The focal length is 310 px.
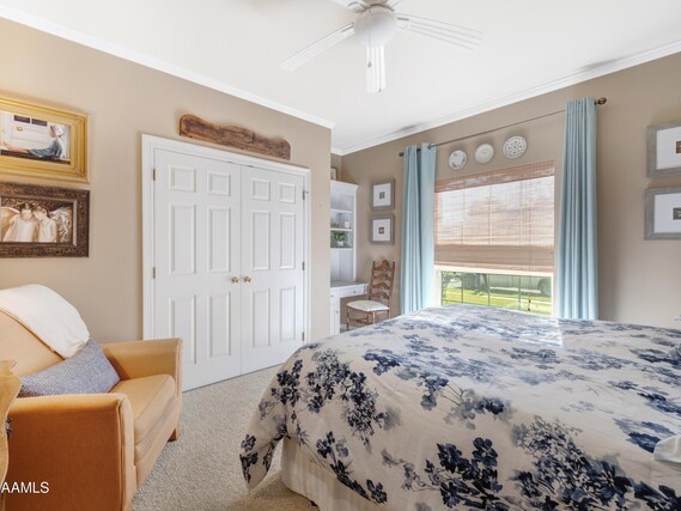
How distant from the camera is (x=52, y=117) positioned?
1.99 m

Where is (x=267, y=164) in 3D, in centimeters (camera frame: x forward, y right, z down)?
(314, -76, -93)

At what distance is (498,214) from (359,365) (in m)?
2.72

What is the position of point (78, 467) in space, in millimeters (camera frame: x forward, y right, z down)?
(1123, -994, 802)

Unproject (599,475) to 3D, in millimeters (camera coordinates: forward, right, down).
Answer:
(798, 636, 544)

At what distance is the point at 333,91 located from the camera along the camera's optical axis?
3.00 metres

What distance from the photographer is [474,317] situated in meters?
2.13

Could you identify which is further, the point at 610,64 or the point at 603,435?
the point at 610,64

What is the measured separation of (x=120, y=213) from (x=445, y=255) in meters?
3.28

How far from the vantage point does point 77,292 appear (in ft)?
6.89

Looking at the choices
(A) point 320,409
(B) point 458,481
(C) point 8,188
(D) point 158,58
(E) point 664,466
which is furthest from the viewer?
(D) point 158,58

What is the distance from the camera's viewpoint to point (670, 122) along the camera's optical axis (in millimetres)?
2437

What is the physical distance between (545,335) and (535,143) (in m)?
2.18

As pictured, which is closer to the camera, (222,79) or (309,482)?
(309,482)

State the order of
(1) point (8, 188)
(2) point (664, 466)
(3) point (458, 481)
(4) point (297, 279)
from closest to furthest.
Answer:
(2) point (664, 466) → (3) point (458, 481) → (1) point (8, 188) → (4) point (297, 279)

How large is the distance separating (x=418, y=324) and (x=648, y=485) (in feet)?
3.93

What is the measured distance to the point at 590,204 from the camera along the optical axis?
2.68m

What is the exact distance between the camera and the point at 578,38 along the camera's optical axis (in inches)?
91.7

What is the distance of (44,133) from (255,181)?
1.56 metres

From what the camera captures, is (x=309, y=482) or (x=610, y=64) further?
(x=610, y=64)

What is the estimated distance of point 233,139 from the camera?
2876mm

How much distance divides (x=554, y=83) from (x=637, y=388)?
2.85 meters

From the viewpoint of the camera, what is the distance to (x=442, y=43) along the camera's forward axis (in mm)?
2304
